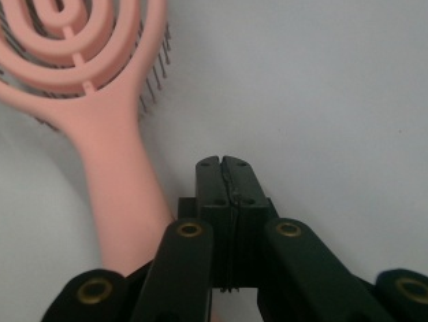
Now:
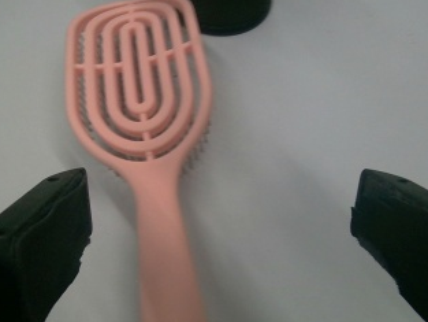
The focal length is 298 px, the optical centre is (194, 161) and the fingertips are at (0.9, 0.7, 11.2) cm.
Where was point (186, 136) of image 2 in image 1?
[137, 50]
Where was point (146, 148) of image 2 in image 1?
[82, 77]
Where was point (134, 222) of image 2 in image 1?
[85, 191]
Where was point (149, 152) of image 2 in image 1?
[88, 82]
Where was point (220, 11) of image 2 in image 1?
out of view
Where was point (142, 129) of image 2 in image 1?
[71, 50]
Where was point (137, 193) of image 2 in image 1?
[79, 140]
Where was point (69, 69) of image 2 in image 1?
out of view
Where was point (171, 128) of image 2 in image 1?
[112, 41]
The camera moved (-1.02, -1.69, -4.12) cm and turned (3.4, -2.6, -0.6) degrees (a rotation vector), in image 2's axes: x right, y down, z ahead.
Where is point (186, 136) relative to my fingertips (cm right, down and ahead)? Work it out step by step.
In image 1: (137, 50)
Lens distortion: small
Corrected for the turn = (137, 50) rotated by (-3.4, 2.6, 0.6) degrees = (153, 70)
Parallax in y = 70 − 136 = -66 px
Pixels from centre = 70 − 161 = -91 px
Depth = (focal length × move down − pixels from centre × move ahead) ÷ parallax = (298 × (-1.69) − (-91) × (-4.12)) ÷ (-66) = (-503.62 − 374.92) ÷ (-66) = -878.54 ÷ (-66) = 13.3 cm
Right of the camera = (x − centre x) × depth ÷ focal length = (186 − 194) × 13.3 ÷ 298 = -0.4 cm
Down from the camera = (y − centre y) × depth ÷ focal length = (136 − 161) × 13.3 ÷ 298 = -1.1 cm
From the fingertips = (right, down, depth) − fingertips = (-0.4, -1.1, 13.3) − (0.9, 0.7, 11.2) = (-1.3, -1.8, 2.1) cm
Between the fingers? no
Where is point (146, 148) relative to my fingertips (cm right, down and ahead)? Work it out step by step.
In image 1: (82, 77)
Lens distortion: small
Corrected for the turn = (82, 77) rotated by (-3.4, 2.6, 0.6) degrees = (99, 96)
Parallax in y = 96 − 148 = -52 px
Pixels from centre = 96 − 161 = -65 px
Depth = (focal length × move down − pixels from centre × move ahead) ÷ parallax = (298 × (-1.69) − (-65) × (-4.12)) ÷ (-52) = (-503.62 − 267.8) ÷ (-52) = -771.42 ÷ (-52) = 14.8 cm
Right of the camera = (x − centre x) × depth ÷ focal length = (146 − 194) × 14.8 ÷ 298 = -2.4 cm
Down from the camera = (y − centre y) × depth ÷ focal length = (148 − 161) × 14.8 ÷ 298 = -0.6 cm
From the fingertips = (right, down, depth) − fingertips = (-2.4, -0.6, 14.8) − (0.9, 0.7, 11.2) = (-3.3, -1.3, 3.6) cm
Between the fingers? no
